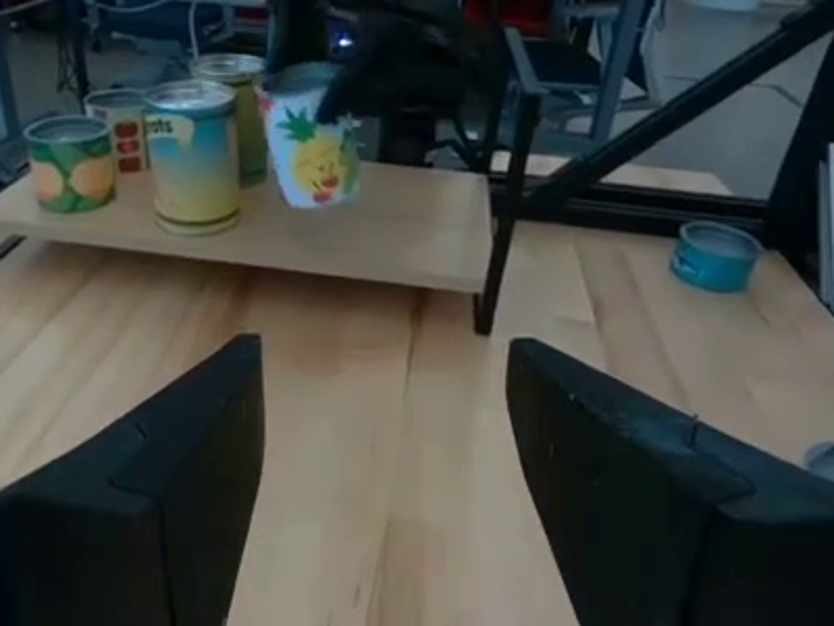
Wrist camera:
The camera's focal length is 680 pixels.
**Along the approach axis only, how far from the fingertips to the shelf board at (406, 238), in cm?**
approximately 40 centimetres

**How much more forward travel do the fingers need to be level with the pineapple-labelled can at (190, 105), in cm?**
approximately 38 centimetres

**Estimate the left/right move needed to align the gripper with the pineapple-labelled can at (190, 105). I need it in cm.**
12 centimetres left

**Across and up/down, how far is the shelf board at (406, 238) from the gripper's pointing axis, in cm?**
4 centimetres right, then 11 centimetres down

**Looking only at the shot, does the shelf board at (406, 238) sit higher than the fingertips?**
yes

